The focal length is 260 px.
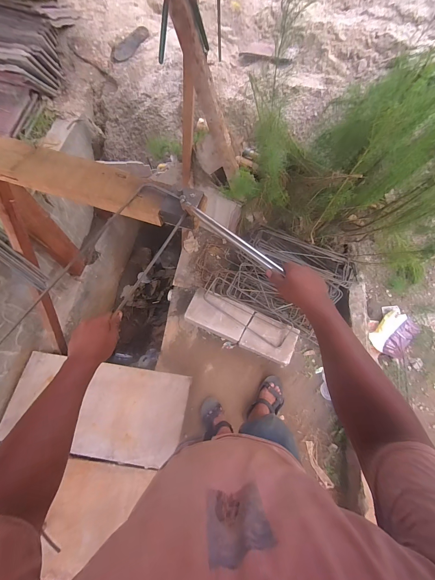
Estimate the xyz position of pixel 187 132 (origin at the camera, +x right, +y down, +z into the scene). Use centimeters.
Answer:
(-12.0, -62.1, 101.4)

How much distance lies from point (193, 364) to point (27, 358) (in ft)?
2.684

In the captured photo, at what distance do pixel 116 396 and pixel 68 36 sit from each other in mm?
1833

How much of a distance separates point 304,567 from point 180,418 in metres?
1.110

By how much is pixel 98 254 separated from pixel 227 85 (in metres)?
1.245

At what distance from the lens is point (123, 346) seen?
1.929 m

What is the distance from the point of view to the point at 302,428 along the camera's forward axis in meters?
1.225

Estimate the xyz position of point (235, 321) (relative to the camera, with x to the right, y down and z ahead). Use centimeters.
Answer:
(9.6, 17.1, 139.4)

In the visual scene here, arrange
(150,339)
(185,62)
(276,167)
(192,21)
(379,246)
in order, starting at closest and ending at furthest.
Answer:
(192,21)
(185,62)
(276,167)
(379,246)
(150,339)

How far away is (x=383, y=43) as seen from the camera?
147.7 centimetres

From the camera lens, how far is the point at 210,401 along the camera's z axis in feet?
4.162

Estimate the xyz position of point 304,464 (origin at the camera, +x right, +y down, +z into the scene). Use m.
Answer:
(0.392, 0.784, 1.154)

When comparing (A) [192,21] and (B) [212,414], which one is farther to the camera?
(B) [212,414]

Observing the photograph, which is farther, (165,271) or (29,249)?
(165,271)

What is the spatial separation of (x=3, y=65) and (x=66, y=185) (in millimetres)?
1106

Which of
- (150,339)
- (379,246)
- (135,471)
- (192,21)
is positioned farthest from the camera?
(150,339)

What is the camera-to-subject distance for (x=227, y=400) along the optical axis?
1258mm

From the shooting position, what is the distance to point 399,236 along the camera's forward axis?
1289 mm

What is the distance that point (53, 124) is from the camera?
131.5 cm

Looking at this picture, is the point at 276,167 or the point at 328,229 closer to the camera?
the point at 276,167

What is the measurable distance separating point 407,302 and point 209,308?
108.8 cm

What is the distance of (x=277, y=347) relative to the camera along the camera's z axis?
4.297ft

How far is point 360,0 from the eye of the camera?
1835mm
